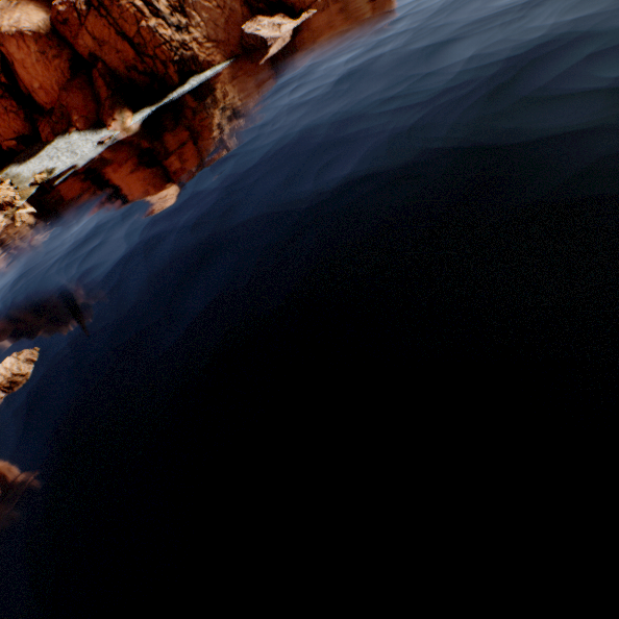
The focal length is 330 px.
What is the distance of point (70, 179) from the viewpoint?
38.2 metres

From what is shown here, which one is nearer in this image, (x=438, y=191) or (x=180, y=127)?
(x=438, y=191)

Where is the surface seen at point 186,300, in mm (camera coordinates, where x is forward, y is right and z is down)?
(14351, -5369, -399)

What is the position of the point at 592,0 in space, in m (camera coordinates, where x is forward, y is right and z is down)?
(17.19, 14.61, -16.00)

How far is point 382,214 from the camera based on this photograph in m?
12.9

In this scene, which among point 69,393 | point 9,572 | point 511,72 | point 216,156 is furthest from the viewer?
point 216,156

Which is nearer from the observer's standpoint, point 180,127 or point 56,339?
point 56,339

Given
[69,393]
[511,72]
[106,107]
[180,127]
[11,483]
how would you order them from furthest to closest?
1. [106,107]
2. [180,127]
3. [511,72]
4. [69,393]
5. [11,483]

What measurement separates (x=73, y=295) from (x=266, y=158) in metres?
13.9

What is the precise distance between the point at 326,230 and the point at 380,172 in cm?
392

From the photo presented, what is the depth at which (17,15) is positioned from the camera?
45366 millimetres

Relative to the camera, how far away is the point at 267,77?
108 ft

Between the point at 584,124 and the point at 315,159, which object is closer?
the point at 584,124

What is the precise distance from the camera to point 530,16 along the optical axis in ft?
61.7

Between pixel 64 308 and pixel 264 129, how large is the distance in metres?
17.5

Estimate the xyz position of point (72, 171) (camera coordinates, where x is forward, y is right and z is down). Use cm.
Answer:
(4091, -2973, -1733)

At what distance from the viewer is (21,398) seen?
14.4 meters

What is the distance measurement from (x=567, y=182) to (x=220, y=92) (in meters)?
37.9

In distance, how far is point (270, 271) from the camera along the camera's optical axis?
526 inches

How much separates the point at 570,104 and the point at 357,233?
31.2 ft

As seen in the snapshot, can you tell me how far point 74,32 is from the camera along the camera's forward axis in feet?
147

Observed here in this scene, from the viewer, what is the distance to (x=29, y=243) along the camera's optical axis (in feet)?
93.7

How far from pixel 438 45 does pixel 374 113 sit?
798cm
